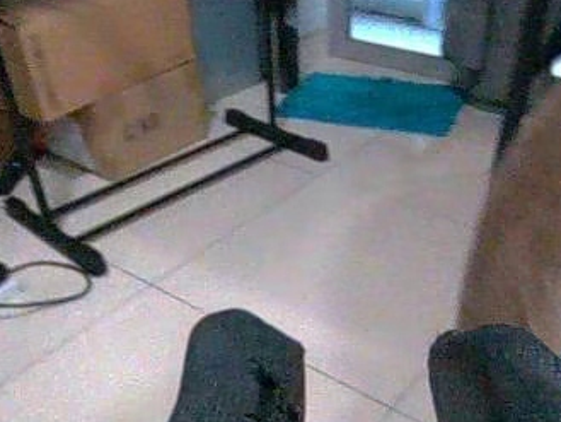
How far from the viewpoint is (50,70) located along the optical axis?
1.451 metres

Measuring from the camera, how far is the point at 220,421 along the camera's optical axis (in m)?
0.070

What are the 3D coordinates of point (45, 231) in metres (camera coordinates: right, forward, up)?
(-0.478, 1.439, -0.045)

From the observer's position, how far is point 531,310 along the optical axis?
0.438 m

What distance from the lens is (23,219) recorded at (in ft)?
4.922

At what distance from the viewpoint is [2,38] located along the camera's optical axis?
4.733ft

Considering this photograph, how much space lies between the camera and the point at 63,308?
1279mm

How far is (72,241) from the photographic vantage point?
139.3 cm

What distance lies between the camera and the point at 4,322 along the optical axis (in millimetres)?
1259

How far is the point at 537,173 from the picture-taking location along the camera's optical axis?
45.2cm

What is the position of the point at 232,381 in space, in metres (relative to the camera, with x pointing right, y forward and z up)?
(-0.005, 0.077, -0.019)

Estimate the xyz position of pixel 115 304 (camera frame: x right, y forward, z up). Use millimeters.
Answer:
(-303, 1279, -174)
